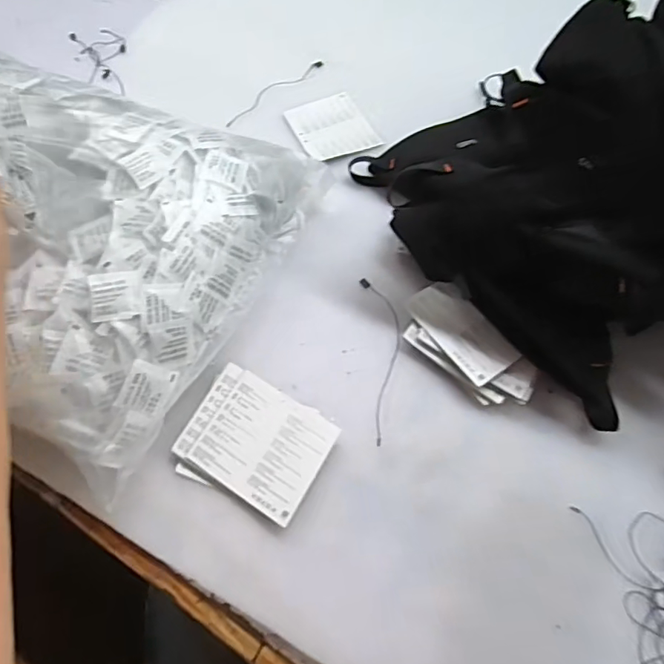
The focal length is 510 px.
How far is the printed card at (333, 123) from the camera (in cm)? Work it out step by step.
Opposite edges: (283, 113), (384, 142)
True span ≈ 12.8 cm
Span in the image = √((384 − 283)² + (142 − 113)²) = 105 px
Depth = focal length × true span / span in the image = 510 × 12.8 / 105 = 62.2 cm
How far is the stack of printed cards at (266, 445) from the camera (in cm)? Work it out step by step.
Opposite edges: (195, 410), (315, 479)
True span ≈ 11.8 cm
Span in the image = √((315 − 195)² + (479 − 410)²) = 138 px
Depth = focal length × true span / span in the image = 510 × 11.8 / 138 = 43.6 cm
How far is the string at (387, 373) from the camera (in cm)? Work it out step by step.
Opposite edges: (364, 277), (381, 446)
True span ≈ 15.9 cm
Span in the image = √((381 − 364)² + (446 − 277)²) = 170 px
Depth = focal length × true span / span in the image = 510 × 15.9 / 170 = 47.7 cm
